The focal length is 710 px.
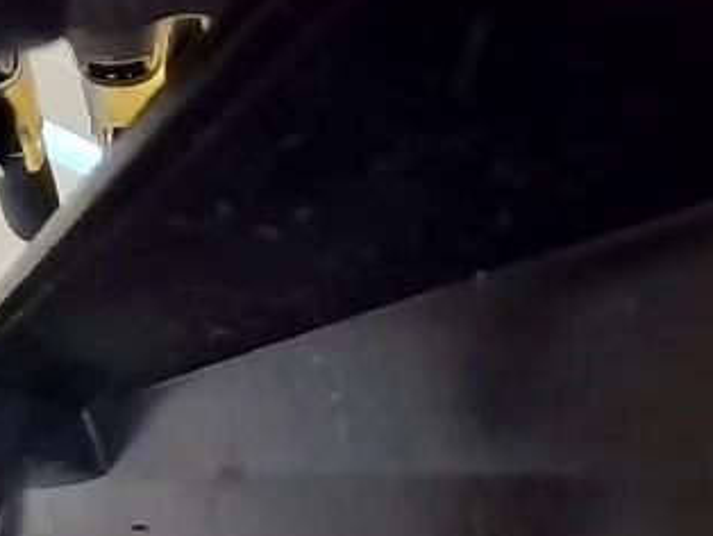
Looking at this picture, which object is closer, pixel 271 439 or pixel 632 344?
pixel 632 344

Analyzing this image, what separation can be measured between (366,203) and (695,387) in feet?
0.117

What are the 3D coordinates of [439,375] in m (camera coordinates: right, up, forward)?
(0.010, -0.013, 0.091)

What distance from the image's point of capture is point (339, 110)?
2.87 inches

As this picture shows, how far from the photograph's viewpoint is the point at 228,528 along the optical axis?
0.358 ft

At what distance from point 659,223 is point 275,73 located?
0.041m

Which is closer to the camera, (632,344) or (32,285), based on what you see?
(632,344)

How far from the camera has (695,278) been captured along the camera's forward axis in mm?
74

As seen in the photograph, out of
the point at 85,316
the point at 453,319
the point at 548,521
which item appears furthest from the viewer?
the point at 85,316

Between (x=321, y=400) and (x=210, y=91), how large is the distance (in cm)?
5.3

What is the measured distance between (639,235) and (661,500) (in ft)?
0.089

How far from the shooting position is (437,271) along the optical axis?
0.094 m

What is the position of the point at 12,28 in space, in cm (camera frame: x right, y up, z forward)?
(-2.8, 1.9, 5.6)

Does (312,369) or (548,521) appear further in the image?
(312,369)

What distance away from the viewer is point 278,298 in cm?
10.3

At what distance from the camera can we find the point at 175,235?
8.9 centimetres

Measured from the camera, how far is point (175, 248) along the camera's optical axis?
92 mm

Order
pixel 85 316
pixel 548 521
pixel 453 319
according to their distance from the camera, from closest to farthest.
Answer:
pixel 548 521
pixel 453 319
pixel 85 316

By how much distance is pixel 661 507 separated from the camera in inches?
2.62

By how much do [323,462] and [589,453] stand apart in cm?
3.8

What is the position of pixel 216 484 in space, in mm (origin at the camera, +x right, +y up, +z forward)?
(-23, -36, 115)

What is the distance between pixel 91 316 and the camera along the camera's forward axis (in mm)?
115
